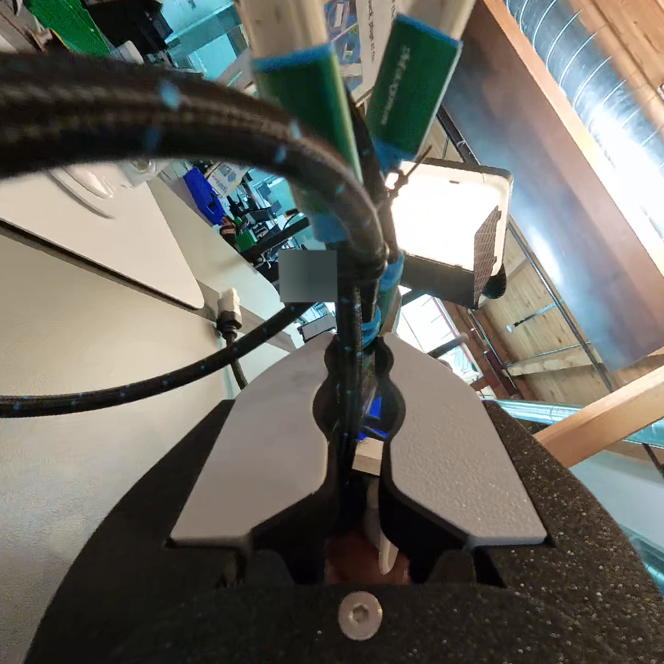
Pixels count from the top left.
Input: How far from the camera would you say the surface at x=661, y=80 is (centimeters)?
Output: 189.6
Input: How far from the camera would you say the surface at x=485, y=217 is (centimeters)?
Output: 56.0
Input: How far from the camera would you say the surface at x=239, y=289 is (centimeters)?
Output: 51.2
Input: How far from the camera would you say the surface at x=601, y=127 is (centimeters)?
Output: 162.2
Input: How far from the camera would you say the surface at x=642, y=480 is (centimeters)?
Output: 315.0
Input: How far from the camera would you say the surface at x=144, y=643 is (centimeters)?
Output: 4.5
